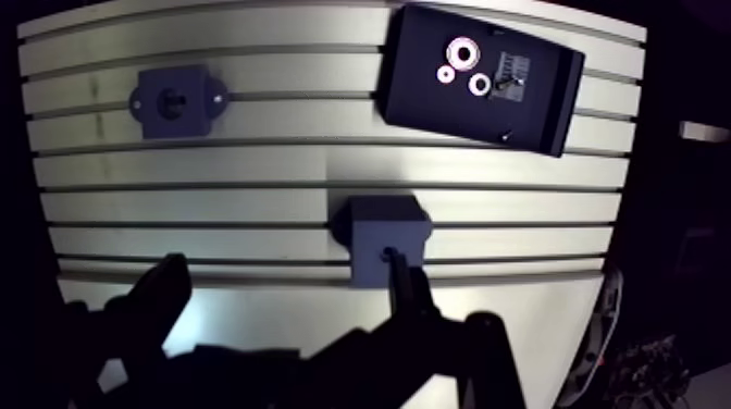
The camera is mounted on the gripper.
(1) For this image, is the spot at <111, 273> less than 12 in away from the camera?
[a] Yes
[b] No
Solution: b
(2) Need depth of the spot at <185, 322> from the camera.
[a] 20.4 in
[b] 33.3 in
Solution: a
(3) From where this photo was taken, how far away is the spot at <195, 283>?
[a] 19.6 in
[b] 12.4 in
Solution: a
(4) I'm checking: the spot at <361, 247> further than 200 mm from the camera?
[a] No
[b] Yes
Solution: b
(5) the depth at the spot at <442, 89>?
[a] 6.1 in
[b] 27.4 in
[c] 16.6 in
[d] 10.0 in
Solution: c
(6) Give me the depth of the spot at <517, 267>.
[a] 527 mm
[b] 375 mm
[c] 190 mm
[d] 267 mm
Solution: a
